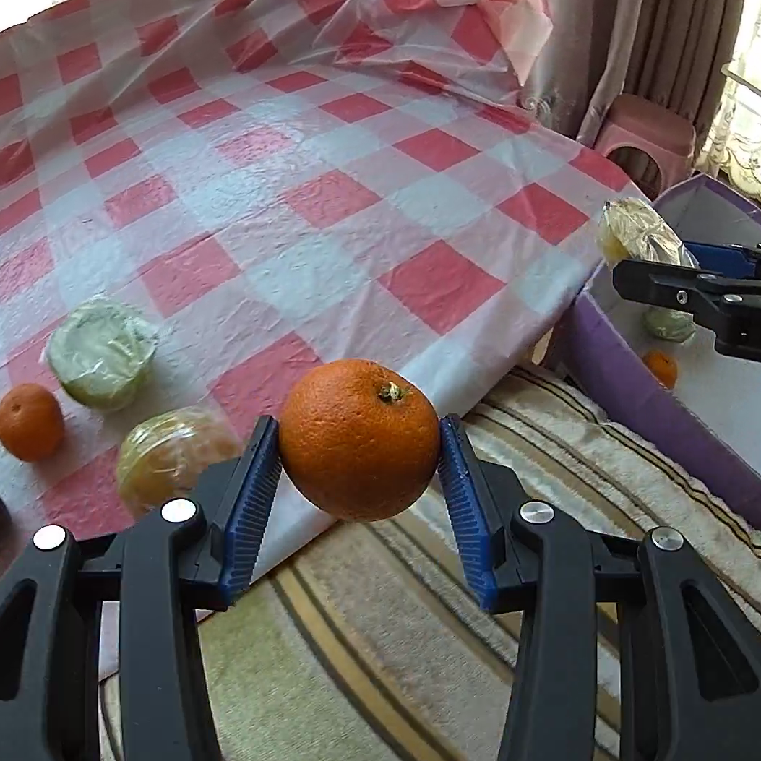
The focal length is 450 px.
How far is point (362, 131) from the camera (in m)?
0.375
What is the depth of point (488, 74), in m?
0.380
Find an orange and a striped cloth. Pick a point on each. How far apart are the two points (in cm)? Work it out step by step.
Orange: pixel (356, 430), depth ≈ 10.0 cm
Striped cloth: pixel (360, 658), depth ≈ 12.0 cm
Gap in the image plane ≈ 9.1 cm
Depth gap = 12.0 − 10.0 = 2.0 cm
Total distance = √(gap in the image plane² + depth gap²) = √(9.1² + 2.0²) = 9.3 cm
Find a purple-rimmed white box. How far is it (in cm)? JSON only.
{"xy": [733, 423], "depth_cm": 29.5}
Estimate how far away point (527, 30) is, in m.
0.397
